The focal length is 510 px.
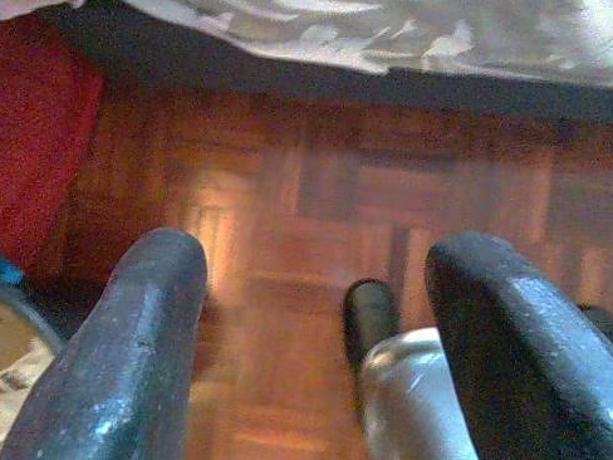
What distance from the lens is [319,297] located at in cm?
67.4

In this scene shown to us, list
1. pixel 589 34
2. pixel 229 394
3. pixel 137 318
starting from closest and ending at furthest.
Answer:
pixel 137 318
pixel 589 34
pixel 229 394

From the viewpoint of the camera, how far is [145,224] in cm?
67.2

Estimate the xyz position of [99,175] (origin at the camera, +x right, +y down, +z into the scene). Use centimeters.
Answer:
(-28.1, -7.4, 66.9)

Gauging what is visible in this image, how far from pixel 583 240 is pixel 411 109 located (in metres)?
0.285

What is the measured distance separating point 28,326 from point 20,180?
0.826 feet

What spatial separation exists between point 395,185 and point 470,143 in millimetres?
114

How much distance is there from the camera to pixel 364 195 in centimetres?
67.8

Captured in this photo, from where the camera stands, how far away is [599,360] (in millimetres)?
63

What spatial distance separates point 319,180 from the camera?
0.677 meters

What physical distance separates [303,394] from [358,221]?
0.239 meters

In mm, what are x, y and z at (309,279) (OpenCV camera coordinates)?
(2, 66, 675)

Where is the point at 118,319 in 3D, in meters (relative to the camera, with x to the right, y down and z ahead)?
(-0.025, 0.012, 0.065)

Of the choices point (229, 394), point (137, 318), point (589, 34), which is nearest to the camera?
point (137, 318)

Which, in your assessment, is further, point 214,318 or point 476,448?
point 214,318

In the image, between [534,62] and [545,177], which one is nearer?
[534,62]

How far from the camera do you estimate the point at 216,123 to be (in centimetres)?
67.5

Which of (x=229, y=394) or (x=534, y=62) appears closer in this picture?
(x=534, y=62)

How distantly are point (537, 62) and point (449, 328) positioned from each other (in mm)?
436

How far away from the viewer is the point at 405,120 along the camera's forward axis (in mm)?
681

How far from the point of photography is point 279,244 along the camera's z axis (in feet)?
2.216

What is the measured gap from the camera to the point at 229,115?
675mm

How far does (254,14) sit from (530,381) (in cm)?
41.5
